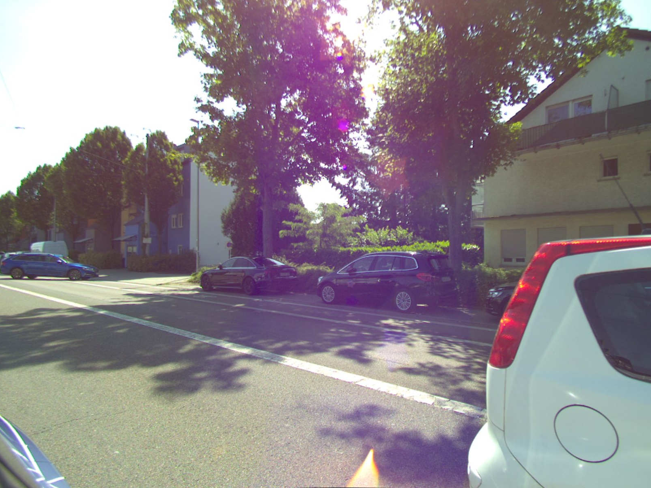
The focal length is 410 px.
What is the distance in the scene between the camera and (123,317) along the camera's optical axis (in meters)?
9.16

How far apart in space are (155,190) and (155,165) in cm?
187

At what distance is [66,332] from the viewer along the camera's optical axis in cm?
755

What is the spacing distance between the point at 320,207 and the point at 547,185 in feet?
37.1

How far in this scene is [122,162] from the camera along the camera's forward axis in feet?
131

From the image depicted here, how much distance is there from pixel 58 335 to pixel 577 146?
723 inches

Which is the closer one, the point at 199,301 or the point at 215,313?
the point at 215,313

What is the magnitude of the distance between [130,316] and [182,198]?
2859cm

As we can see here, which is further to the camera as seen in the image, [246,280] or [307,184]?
[307,184]

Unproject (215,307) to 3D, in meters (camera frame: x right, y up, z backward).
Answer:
(-3.08, -1.74, -11.56)

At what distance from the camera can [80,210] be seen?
38.8 m

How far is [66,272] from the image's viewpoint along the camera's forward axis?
23.8 meters

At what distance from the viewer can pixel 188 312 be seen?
1031 centimetres

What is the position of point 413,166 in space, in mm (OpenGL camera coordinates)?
(2930, 2511, -13307)

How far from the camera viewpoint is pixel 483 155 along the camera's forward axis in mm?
11790

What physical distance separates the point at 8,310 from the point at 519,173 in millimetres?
19773

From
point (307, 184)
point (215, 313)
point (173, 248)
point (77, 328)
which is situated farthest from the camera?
point (173, 248)

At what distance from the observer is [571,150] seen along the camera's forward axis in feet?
55.0

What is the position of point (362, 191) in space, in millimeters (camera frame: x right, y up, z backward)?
(3642, 4973, -39140)

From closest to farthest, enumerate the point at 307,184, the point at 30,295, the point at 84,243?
the point at 30,295 < the point at 307,184 < the point at 84,243

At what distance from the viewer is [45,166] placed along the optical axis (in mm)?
56174

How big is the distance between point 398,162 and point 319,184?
8.67 meters

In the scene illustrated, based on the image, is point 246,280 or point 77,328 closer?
point 77,328
